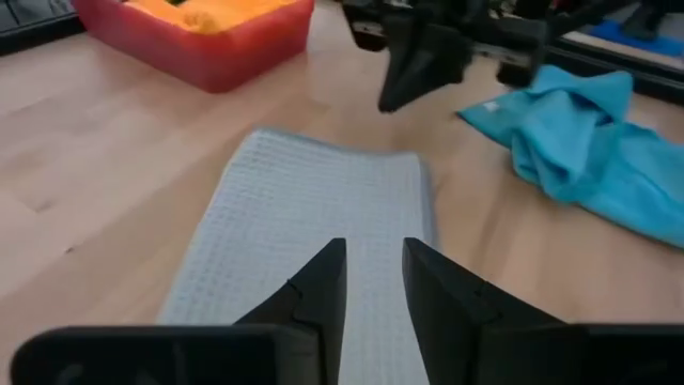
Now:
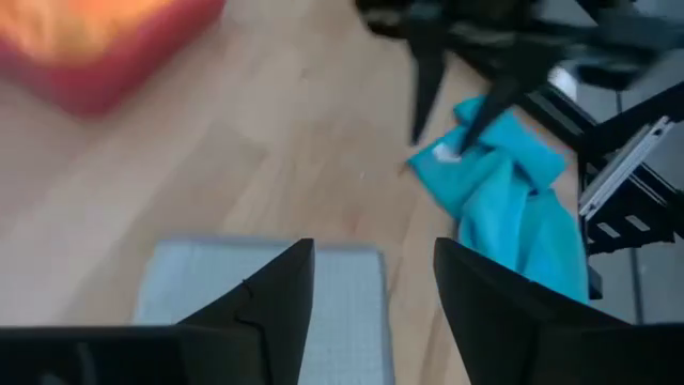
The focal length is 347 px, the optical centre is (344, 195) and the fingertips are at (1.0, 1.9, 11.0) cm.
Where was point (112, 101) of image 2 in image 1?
[231, 84]
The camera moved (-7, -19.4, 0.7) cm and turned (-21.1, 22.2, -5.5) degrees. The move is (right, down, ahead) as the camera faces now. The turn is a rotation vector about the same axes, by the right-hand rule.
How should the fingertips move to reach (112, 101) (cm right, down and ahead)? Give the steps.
Same point in image 1: (231, 84)
Lens distortion: small
Corrected for the turn = (231, 84) rotated by (21.1, -22.2, 5.5) degrees = (13, -176)
Shift in y = -176 - 101 = -277 px
Pixels from centre = -176 - 195 = -371 px
Depth = (focal length · move down - pixels from centre · move ahead) / shift = (347 · (-19.4) - (-371) · 0.7) / (-277) = (-6731.8 - (-259.7)) / (-277) = -6472.1 / (-277) = 23.4 cm
Right of the camera ≈ -15.8 cm
Down from the camera ≈ -6.4 cm
Offset = (right, down, depth) - fingertips = (-15.8, -6.4, 23.4) - (1.0, 1.9, 11.0) = (-16.8, -8.3, 12.4) cm
Between the fingers? no
